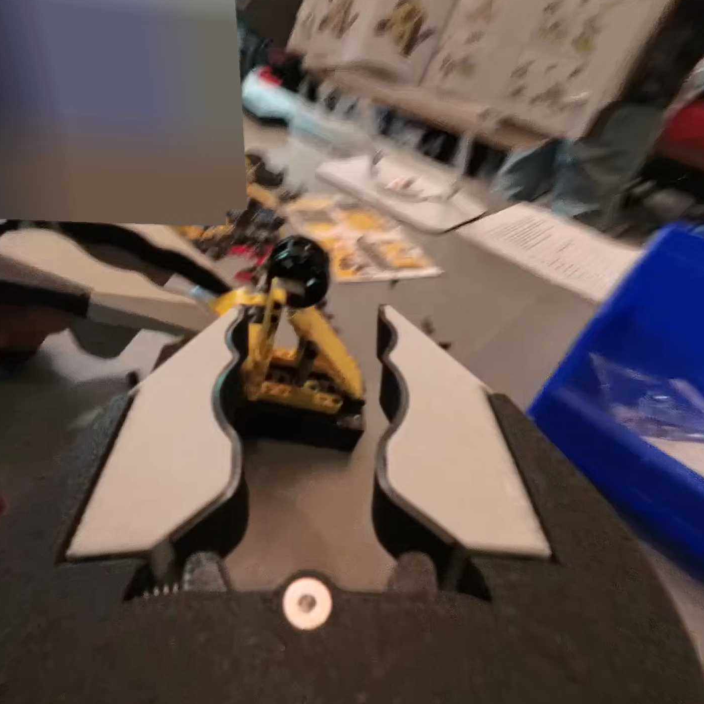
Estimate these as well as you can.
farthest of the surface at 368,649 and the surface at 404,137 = the surface at 404,137
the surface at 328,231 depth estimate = 46 centimeters
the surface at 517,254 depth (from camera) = 53 centimeters
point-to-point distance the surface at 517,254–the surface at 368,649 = 55 centimeters
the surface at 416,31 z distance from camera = 44 centimeters
